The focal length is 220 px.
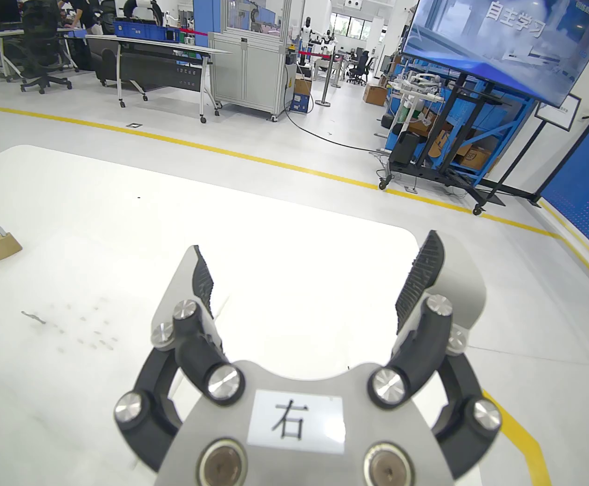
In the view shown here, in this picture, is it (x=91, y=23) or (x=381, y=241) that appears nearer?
(x=381, y=241)

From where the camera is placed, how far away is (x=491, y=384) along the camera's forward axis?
38.00 inches

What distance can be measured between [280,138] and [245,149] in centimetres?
53.9

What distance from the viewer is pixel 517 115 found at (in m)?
1.84

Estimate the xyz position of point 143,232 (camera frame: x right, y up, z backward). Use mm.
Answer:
(-255, 18, -371)

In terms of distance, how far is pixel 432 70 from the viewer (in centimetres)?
260.6

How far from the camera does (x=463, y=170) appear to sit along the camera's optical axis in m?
2.35

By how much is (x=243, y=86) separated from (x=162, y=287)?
10.479ft

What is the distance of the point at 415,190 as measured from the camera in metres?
2.18

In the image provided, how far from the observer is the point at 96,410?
208mm

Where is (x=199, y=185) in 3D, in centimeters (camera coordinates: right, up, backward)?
(-21.0, 12.9, -49.1)

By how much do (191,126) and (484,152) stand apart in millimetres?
3150

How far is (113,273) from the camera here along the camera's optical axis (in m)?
0.31

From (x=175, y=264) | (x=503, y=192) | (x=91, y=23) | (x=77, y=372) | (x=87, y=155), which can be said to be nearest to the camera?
(x=77, y=372)

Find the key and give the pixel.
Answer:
(32,317)

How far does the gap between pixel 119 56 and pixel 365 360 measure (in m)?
3.68

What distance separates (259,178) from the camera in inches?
73.56

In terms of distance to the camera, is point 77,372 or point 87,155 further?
point 87,155
